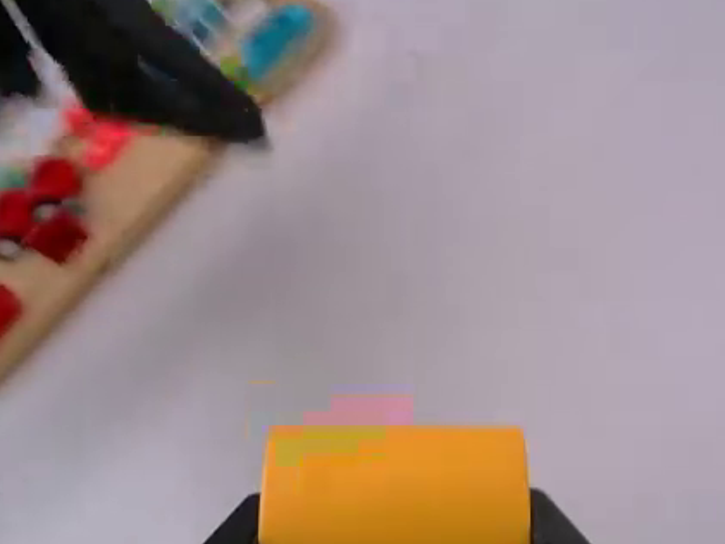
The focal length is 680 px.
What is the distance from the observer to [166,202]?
0.471m

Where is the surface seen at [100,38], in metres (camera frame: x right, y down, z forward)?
(-0.067, -0.060, 0.175)

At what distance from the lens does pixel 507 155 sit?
1.058 ft

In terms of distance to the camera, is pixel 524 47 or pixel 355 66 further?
pixel 355 66

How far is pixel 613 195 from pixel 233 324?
20.6 cm

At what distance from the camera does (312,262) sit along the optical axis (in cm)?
35.9

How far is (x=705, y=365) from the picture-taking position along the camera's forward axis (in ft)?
0.721

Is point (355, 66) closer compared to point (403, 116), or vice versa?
point (403, 116)

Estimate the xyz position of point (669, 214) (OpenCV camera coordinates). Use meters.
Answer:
(0.119, -0.022, 0.257)

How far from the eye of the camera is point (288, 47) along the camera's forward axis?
1.515 ft

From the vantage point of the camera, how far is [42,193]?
20.84 inches

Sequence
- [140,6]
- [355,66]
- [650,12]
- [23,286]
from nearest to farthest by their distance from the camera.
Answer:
[140,6] → [650,12] → [355,66] → [23,286]

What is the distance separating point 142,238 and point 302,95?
0.487 feet

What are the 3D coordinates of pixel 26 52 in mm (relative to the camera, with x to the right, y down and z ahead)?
(-94, -61, 192)

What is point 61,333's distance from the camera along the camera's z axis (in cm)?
46.9

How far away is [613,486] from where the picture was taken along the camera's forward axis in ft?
0.707

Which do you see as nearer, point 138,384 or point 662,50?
point 662,50

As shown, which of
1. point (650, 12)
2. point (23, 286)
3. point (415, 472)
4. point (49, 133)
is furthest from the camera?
point (49, 133)

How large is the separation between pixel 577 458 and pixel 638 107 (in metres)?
0.159

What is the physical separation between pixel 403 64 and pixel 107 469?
28.6cm

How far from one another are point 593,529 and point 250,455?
0.160m

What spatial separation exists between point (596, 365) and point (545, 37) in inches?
7.65

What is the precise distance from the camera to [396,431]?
84mm
